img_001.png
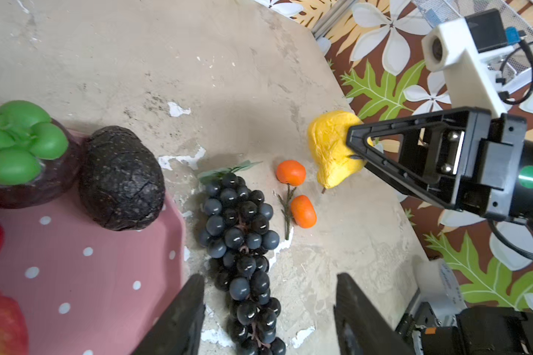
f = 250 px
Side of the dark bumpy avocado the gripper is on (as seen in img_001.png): right
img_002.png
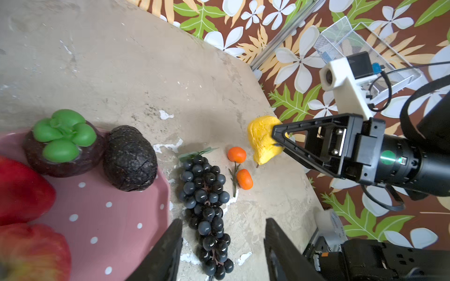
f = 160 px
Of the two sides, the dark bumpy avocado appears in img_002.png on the left.
